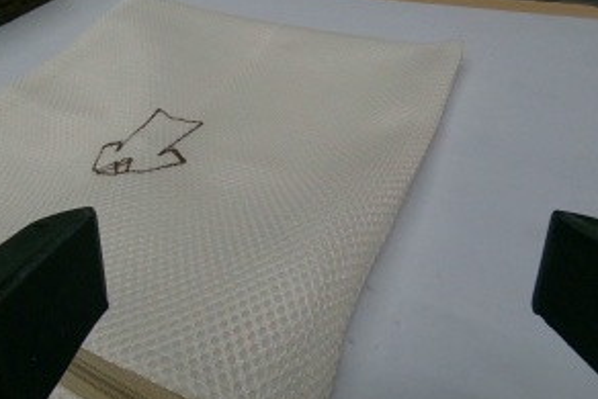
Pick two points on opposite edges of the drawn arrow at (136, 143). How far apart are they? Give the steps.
Physical size ≈ 5.8 cm
Edges: (100, 152), (194, 131)
Size in pixels = √((194 - 100)² + (152 - 131)²) = 96 px
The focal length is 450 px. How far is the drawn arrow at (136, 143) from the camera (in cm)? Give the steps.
Depth = focal length × physical size / size in pixels = 450 × 5.8 / 96 = 27.2 cm
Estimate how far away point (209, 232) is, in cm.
21.7
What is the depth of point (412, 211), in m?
0.223
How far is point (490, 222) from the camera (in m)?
0.216
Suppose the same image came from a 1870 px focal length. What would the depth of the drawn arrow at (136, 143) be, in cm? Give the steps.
Depth = focal length × physical size / size in pixels = 1870 × 5.8 / 96 = 113.0 cm
